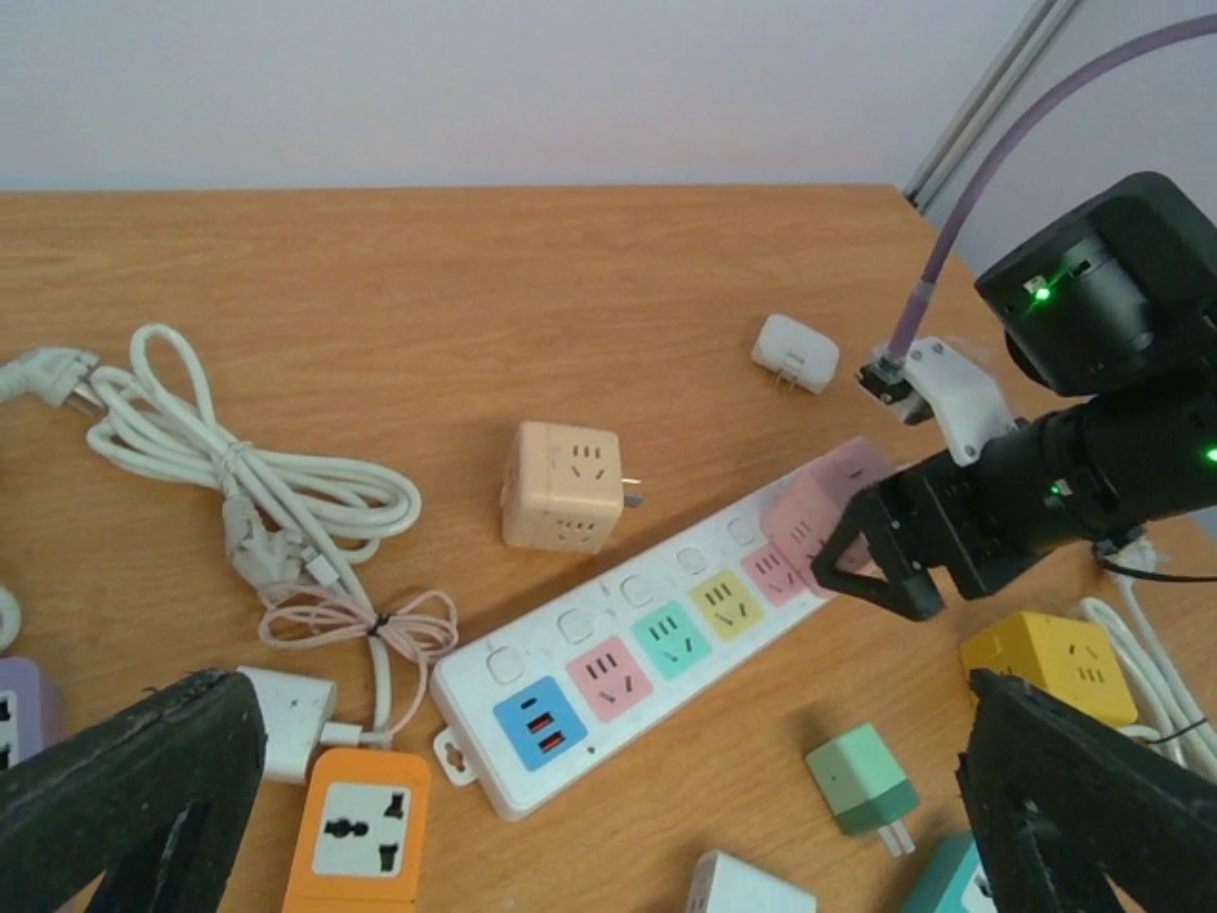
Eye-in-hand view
Operator: In the image, does the tan cube plug appear up or down from the long white power strip?
Robot: up
Operator: Is the tan cube plug over 5 centimeters wide?
Robot: Yes
